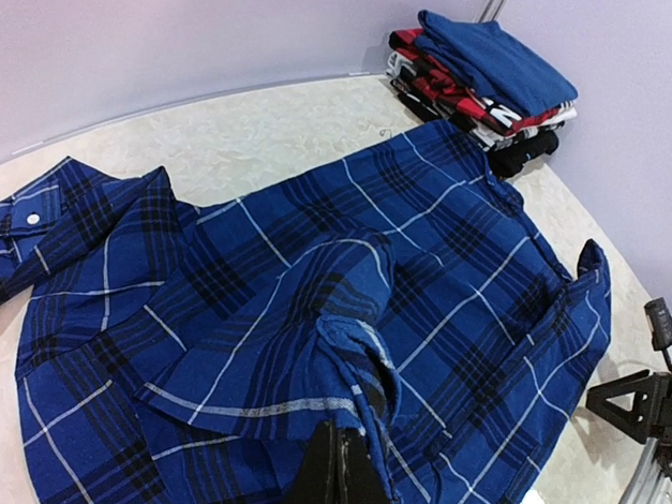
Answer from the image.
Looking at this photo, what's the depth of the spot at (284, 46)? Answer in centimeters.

Its depth is about 45.4 cm.

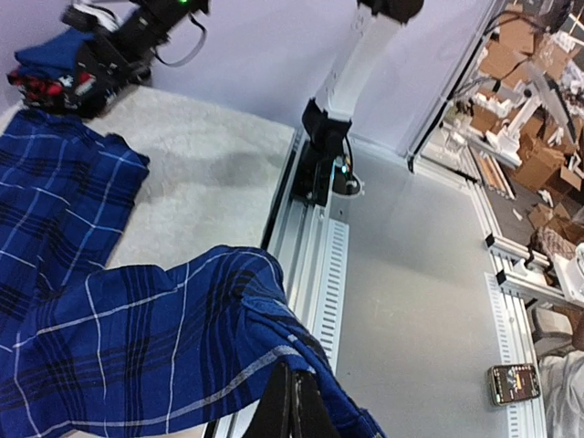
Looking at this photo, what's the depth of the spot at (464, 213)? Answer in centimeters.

Its depth is about 70.3 cm.

